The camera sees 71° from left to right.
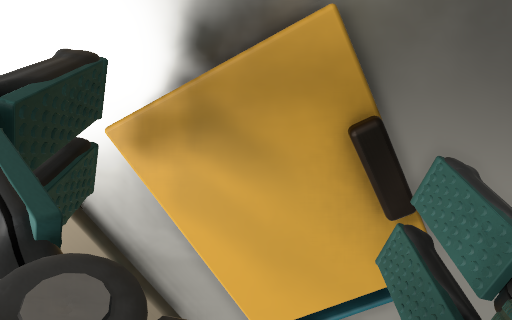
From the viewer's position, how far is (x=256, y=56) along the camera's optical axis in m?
0.14

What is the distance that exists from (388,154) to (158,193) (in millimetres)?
101

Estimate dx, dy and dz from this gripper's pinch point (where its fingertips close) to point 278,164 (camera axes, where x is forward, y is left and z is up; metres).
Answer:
(0.027, -0.008, 0.003)

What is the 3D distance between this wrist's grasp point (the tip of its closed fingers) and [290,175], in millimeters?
33

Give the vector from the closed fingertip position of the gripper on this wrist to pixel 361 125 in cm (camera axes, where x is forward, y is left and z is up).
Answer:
(1.2, -4.0, 1.8)

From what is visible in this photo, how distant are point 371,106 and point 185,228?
100 millimetres

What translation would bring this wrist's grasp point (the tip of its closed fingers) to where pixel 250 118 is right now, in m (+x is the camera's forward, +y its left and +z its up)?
(0.018, 0.004, 0.022)

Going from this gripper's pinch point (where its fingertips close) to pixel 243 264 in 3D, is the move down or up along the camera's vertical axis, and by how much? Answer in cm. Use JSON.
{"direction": "down", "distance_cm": 4.8}

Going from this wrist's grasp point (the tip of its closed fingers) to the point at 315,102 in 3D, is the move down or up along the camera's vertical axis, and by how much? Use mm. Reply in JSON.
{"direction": "up", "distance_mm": 28}

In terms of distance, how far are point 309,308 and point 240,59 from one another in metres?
0.14

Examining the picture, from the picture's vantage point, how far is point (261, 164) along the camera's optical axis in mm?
156

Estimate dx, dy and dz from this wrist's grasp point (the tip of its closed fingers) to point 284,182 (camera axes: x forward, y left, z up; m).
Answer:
(0.031, -0.011, -0.005)

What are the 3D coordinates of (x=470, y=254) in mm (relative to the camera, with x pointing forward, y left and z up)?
(99, -59, -26)

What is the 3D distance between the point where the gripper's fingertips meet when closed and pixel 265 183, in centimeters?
3.2

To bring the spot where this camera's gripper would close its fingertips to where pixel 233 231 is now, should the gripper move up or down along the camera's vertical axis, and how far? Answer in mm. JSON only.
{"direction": "down", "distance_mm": 30}

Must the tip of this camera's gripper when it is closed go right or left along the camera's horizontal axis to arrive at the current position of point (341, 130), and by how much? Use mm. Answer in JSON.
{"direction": "right", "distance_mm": 34}

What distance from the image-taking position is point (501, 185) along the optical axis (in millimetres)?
187

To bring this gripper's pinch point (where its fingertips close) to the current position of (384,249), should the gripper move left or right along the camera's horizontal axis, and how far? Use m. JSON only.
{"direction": "right", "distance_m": 0.049}

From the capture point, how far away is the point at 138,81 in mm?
165

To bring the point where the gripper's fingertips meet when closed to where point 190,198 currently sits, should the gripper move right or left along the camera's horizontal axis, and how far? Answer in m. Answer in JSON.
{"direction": "left", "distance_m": 0.031}
